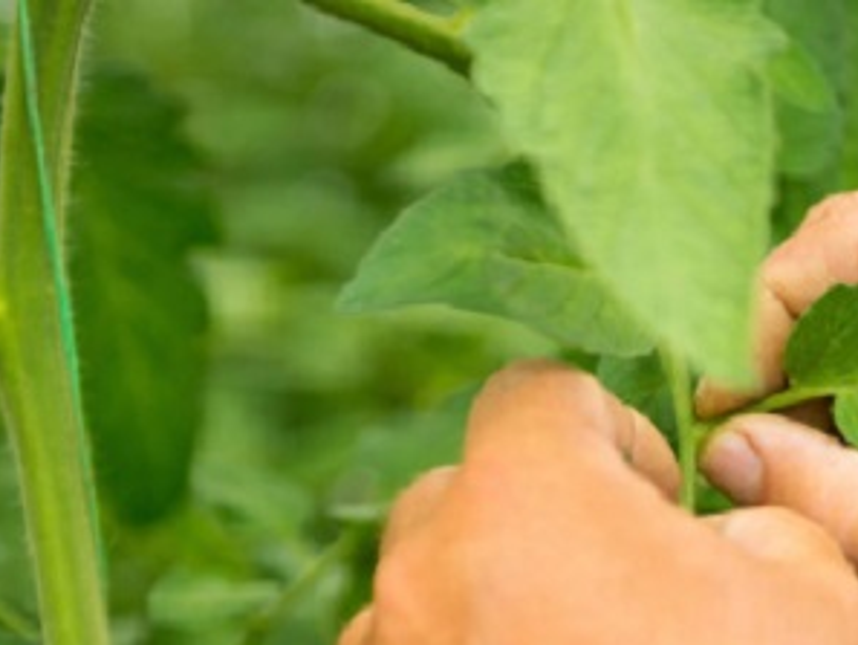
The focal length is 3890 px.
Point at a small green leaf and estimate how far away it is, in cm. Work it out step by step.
Location: (140, 293)
Edges: (134, 79), (145, 519)
Size in pixels = √((145 − 134)² + (519 − 79)²) = 440 px
Real size ≈ 12.0 cm
Depth = focal length × real size / size in pixels = 3890 × 12.0 / 440 = 106.1 cm
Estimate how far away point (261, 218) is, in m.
1.744
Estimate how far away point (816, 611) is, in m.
0.793
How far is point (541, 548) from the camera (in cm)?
78.3
